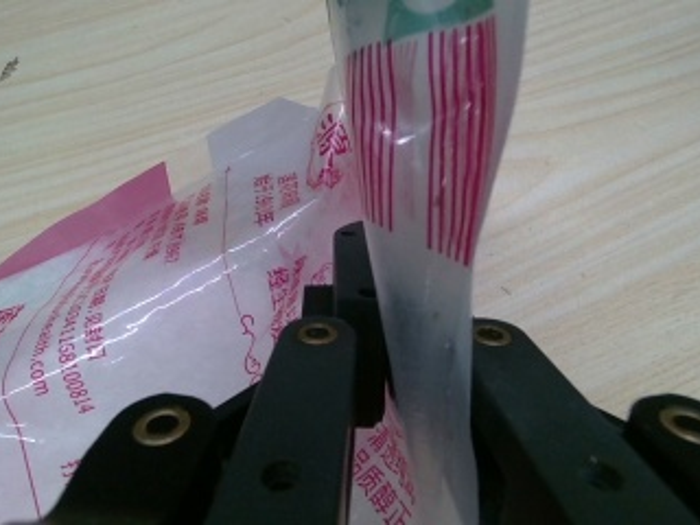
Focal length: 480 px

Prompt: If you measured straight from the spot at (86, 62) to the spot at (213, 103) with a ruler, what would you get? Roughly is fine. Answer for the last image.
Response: Estimated: 7 centimeters.

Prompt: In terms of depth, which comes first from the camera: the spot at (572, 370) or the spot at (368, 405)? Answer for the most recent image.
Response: The spot at (368, 405) is closer.

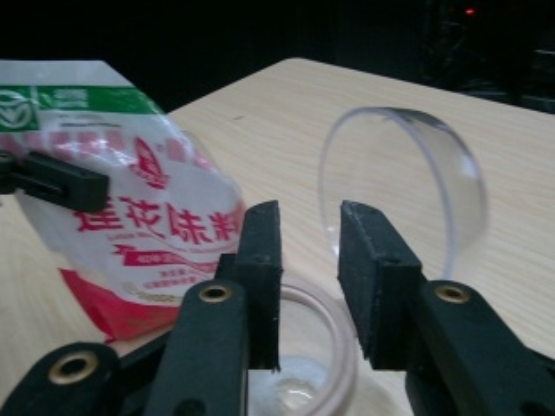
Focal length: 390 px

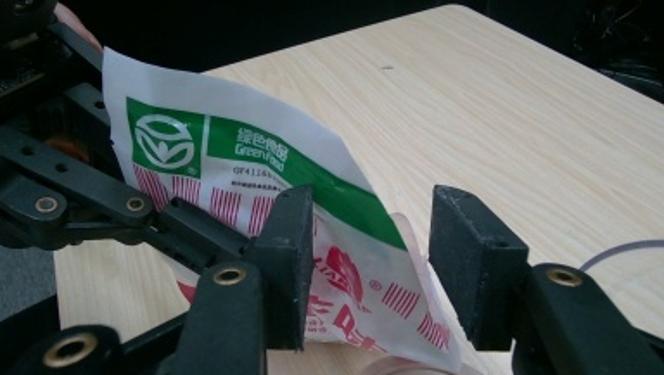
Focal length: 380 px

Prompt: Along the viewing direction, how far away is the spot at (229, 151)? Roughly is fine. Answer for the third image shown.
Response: Close to 12 centimeters.

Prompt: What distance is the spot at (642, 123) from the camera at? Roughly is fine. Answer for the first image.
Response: Estimated at 18 centimeters.

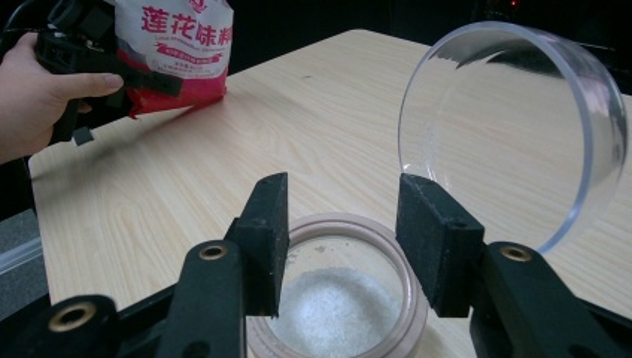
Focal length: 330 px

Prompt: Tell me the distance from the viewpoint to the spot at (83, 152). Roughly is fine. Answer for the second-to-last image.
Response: It's about 15 centimeters away.

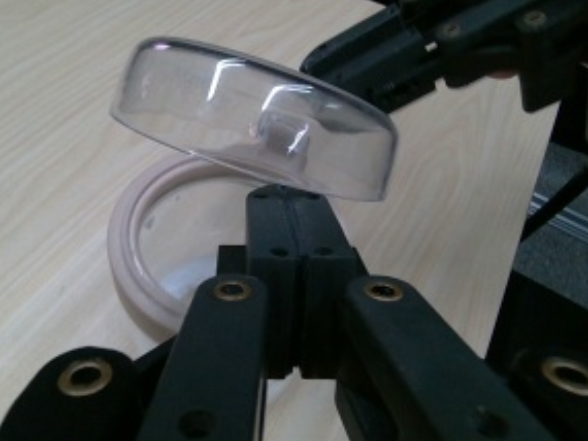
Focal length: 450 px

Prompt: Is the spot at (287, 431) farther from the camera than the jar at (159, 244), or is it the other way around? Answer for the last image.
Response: The spot at (287, 431) is further.

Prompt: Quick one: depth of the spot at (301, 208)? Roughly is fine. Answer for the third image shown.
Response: Looks like 9 centimeters.

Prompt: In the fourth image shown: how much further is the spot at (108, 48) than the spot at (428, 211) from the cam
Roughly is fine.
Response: 26 centimeters, approximately.

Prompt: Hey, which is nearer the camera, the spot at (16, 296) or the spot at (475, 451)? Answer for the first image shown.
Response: The spot at (475, 451) is in front.

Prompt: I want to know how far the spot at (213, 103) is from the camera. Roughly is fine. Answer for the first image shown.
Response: Around 20 centimeters.

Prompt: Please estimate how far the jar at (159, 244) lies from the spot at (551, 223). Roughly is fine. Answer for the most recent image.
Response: I'd say 125 centimeters.

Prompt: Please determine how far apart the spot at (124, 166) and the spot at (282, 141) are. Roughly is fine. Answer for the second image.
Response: 30 centimeters or so.

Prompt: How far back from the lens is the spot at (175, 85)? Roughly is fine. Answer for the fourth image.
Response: 39 centimeters, roughly.

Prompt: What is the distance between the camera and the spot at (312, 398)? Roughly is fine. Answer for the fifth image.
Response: Looks like 21 centimeters.

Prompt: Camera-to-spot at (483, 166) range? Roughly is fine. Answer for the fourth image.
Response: It's about 14 centimeters away.

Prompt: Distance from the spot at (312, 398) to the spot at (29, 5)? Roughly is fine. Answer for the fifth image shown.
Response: I'd say 40 centimeters.

